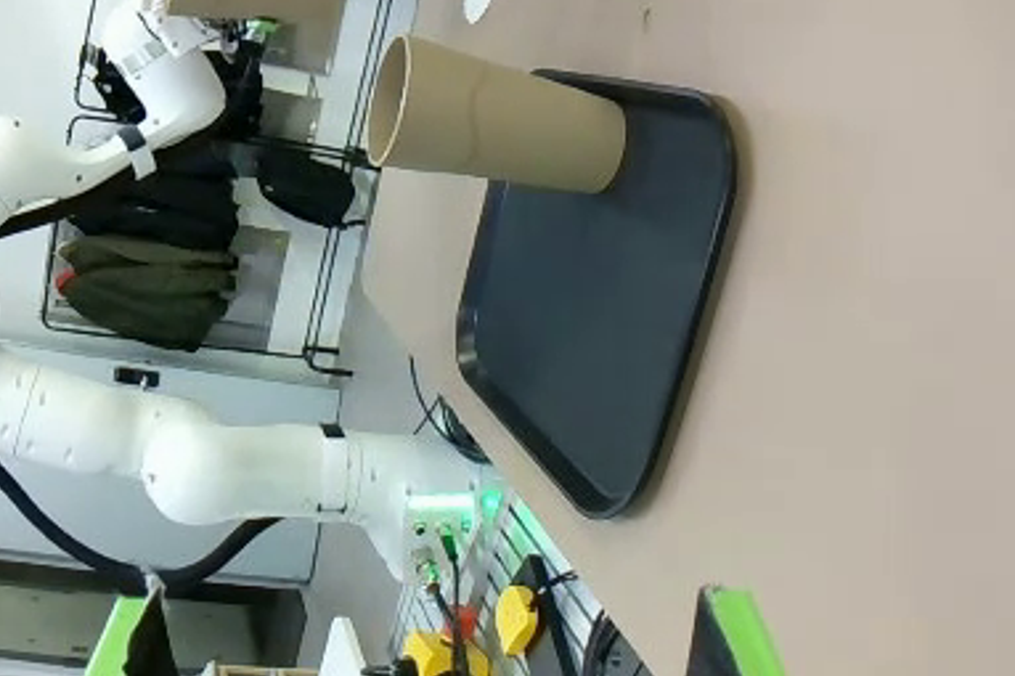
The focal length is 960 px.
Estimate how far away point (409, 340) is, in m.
1.011
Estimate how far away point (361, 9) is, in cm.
422.0
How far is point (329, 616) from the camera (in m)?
4.324
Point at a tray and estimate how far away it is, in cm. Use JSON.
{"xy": [581, 319], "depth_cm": 64.7}
